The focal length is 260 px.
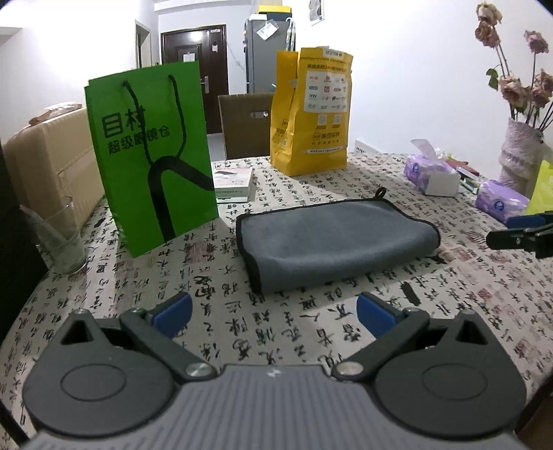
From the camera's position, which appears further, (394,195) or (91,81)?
(394,195)

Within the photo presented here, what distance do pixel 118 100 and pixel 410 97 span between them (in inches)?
49.33

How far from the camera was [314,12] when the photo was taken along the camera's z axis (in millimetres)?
1737

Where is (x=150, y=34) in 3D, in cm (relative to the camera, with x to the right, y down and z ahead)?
(-198.0, -311.0, 285.1)

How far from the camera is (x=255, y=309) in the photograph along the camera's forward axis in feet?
0.92

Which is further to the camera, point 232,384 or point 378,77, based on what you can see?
point 378,77

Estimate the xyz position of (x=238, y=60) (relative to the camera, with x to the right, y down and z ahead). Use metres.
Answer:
(-0.626, -2.949, 3.744)

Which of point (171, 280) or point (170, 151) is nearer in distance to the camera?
point (171, 280)

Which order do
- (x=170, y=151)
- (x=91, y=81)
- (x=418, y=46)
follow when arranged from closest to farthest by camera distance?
(x=91, y=81) < (x=170, y=151) < (x=418, y=46)

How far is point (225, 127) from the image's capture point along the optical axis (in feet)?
3.96

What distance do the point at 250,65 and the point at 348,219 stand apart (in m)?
2.94

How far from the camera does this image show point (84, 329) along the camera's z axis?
71 millimetres

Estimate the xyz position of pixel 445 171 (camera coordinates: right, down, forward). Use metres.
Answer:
(0.399, -0.139, 0.497)

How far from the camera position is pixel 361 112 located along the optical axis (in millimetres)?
1523

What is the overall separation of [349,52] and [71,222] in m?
1.88

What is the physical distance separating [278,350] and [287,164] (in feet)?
1.51

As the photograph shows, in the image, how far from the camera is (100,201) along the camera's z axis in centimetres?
52.9

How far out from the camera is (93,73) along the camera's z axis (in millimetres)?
1792

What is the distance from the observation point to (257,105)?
46.75 inches

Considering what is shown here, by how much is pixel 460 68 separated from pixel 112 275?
48.75 inches

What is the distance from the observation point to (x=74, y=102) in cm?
40.1

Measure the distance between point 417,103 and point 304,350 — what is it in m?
1.23

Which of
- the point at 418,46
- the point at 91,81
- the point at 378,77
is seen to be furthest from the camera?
the point at 378,77
